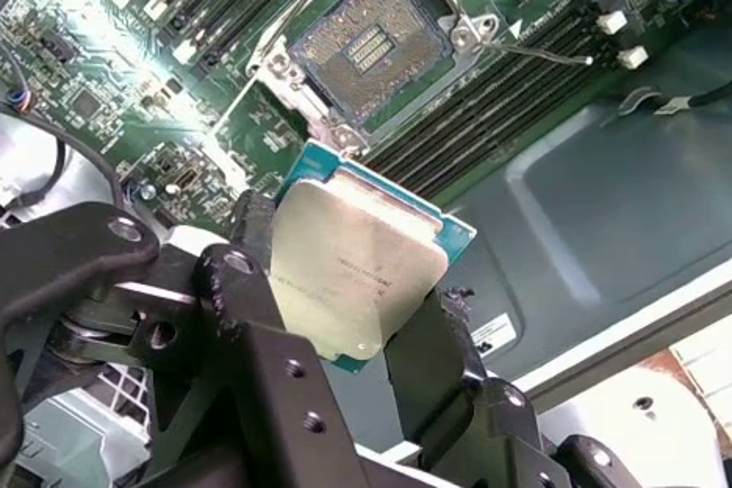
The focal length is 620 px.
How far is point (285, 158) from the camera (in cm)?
32.1
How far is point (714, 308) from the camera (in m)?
0.188
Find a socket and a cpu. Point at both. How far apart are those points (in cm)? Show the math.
Socket: at (376, 47), depth ≈ 28.6 cm
Cpu: at (358, 269), depth ≈ 14.8 cm
Gap in the image plane ≈ 11.3 cm
Depth gap = 28.6 - 14.8 = 13.8 cm
Distance = sqrt(gap in the image plane^2 + depth gap^2) = sqrt(11.3^2 + 13.8^2) = 17.8 cm
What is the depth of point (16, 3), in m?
0.279
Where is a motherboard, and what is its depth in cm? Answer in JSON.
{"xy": [116, 27], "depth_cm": 28.5}
